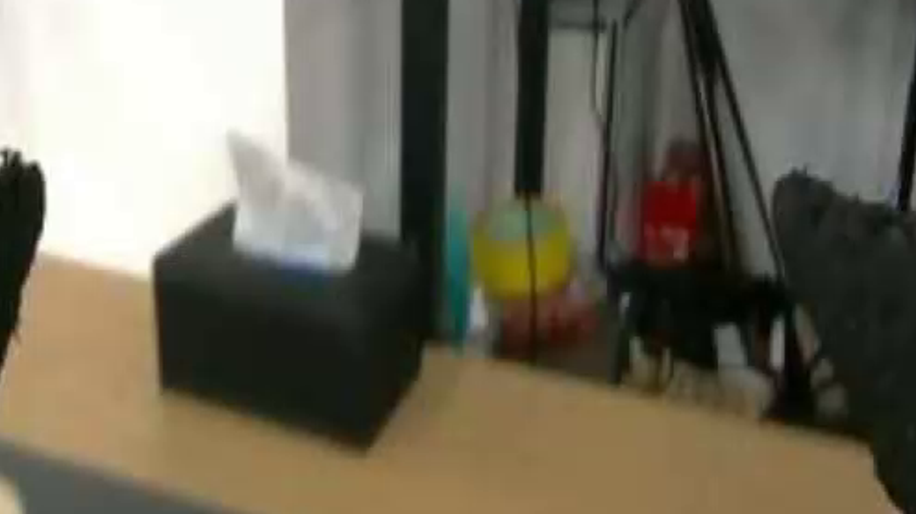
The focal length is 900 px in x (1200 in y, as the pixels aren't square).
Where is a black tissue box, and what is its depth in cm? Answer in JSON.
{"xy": [313, 350], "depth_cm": 70.3}
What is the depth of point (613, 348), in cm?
106.2
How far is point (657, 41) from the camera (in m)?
2.728
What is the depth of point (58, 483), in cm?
67.8
